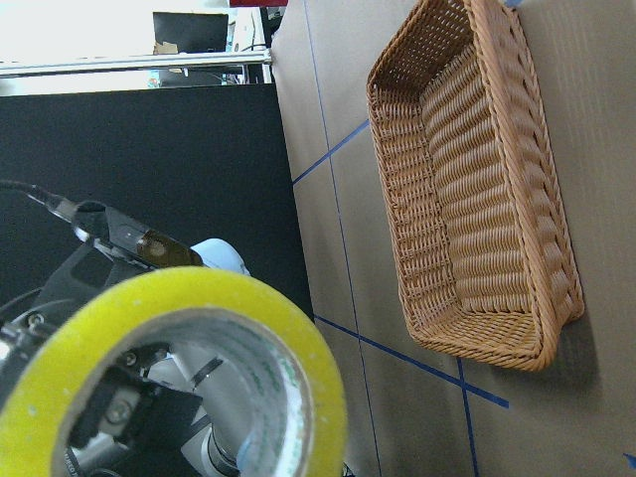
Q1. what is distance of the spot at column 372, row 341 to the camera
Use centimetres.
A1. ~88.3 centimetres

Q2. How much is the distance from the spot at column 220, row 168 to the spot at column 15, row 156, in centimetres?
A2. ~48.1 centimetres

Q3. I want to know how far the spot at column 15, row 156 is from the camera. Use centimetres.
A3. ~109.3 centimetres

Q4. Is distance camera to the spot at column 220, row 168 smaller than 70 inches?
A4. yes

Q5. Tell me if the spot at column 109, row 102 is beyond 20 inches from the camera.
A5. yes

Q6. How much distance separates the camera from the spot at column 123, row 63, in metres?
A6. ~1.235 metres

